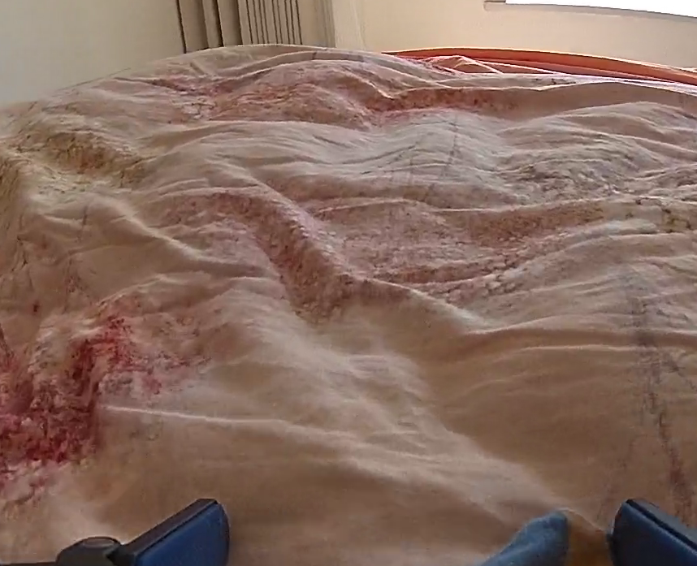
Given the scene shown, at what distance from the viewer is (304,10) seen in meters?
2.307

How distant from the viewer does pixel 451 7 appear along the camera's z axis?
2345 millimetres

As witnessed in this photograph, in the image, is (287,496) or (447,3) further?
(447,3)

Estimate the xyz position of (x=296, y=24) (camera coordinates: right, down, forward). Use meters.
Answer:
(-0.233, -1.074, 2.343)

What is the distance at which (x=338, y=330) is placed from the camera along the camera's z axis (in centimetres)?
21.4

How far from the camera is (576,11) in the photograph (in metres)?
2.224

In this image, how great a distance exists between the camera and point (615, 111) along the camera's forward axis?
16.66 inches

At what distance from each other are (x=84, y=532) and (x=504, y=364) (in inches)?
5.29

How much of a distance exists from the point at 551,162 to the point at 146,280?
228 mm

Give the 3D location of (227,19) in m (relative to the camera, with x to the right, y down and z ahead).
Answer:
(-0.540, -1.142, 2.394)

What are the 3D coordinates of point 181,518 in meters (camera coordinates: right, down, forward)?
(-0.036, 0.048, 0.116)

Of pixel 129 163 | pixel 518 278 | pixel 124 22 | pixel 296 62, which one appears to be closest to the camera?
pixel 518 278

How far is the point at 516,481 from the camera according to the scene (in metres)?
0.144

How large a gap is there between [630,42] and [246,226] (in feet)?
8.254

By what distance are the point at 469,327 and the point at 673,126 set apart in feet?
1.031

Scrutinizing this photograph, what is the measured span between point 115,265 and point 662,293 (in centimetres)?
22.0

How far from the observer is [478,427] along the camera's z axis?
0.165m

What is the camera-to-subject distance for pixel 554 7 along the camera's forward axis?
2240mm

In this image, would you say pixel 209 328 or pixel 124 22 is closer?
pixel 209 328

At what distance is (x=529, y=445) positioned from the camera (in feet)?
0.510

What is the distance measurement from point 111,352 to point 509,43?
2.512m

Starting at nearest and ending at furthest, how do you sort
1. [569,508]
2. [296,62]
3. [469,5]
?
[569,508] → [296,62] → [469,5]

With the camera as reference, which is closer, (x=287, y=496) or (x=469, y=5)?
(x=287, y=496)
